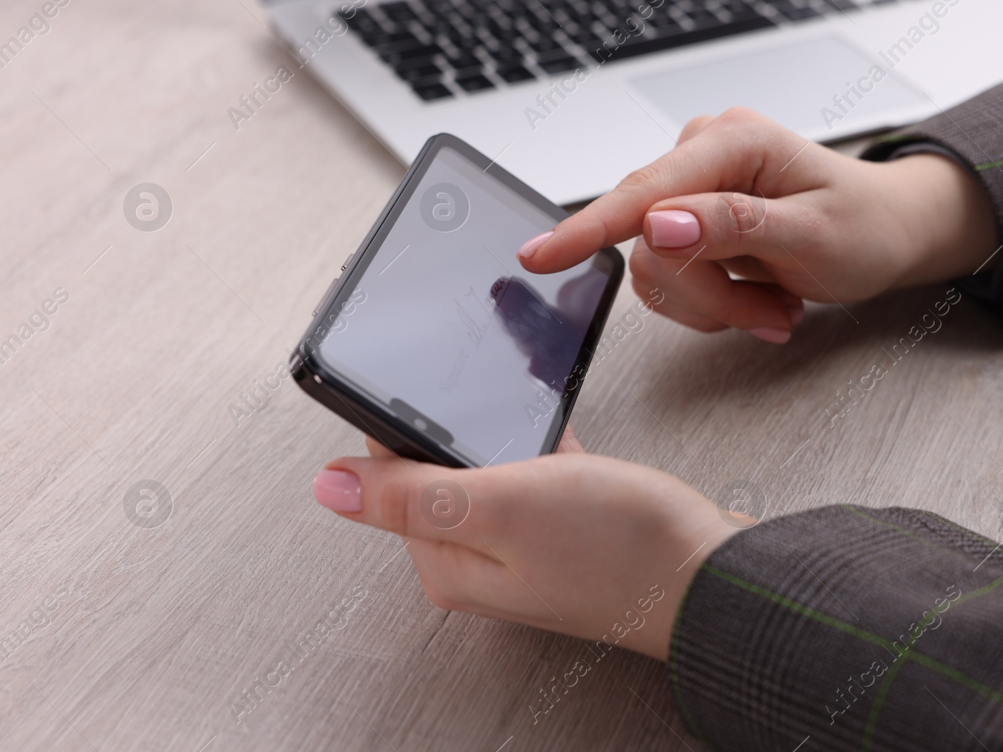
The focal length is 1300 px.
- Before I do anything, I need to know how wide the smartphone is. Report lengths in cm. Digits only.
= 8
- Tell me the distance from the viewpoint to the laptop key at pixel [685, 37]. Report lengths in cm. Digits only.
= 57
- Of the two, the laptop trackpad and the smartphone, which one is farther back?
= laptop trackpad
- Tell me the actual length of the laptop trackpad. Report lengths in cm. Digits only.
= 13
